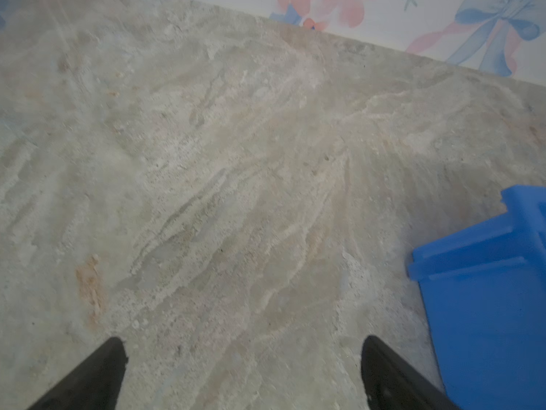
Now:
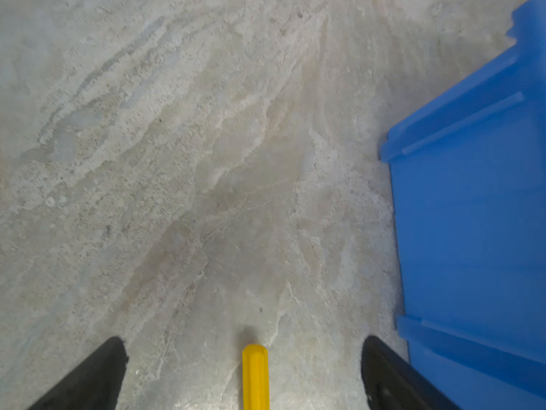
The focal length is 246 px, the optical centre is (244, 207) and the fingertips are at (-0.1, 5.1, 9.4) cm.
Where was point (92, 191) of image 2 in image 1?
[168, 314]
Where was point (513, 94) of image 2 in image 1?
[516, 256]
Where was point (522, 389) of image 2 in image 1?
out of view
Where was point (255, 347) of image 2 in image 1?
out of view
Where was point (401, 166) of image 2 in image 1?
[429, 287]
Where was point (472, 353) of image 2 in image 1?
out of view
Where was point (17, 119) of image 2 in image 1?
[117, 255]
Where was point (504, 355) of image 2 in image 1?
out of view
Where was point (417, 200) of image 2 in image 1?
[451, 324]
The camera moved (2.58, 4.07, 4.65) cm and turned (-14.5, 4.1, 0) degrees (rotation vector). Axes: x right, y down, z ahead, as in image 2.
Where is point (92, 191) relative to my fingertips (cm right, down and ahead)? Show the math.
In image 1: (168, 314)
Lens distortion: small
Without the rotation = (168, 314) rotated by (14.5, -4.1, 0) degrees = (155, 248)
Disparity in x = 155 - 92 = 63 px
Pixels from centre = 155 - 244 = -89 px
Depth = (focal length * move right - pixels from centre * move ahead) / disparity = (246 * 2.58 - (-89) * 4.65) / 63 = (634.68 - (-413.85)) / 63 = 1048.53 / 63 = 16.6 cm
Right of the camera = (x - centre x) * depth / focal length = (92 - 244) * 16.6 / 246 = -10.3 cm
Down from the camera = (y - centre y) * depth / focal length = (191 - 207) * 16.6 / 246 = -1.1 cm
From the fingertips = (right, down, depth) - fingertips = (-10.3, -1.1, 16.6) - (-0.1, 5.1, 9.4) = (-10.2, -6.2, 7.2) cm
Is that point where the fingertips would close? no
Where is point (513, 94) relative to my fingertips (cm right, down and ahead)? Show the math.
In image 1: (516, 256)
Lens distortion: small, but non-square pixels can throw off triangulation
Estimated depth ≈ 12.2 cm
Right of the camera ≈ 13.4 cm
Down from the camera ≈ -5.3 cm
From the fingertips = (right, down, depth) - fingertips = (13.4, -5.3, 12.2) - (-0.1, 5.1, 9.4) = (13.5, -10.4, 2.8) cm
Is that point where the fingertips would close? no
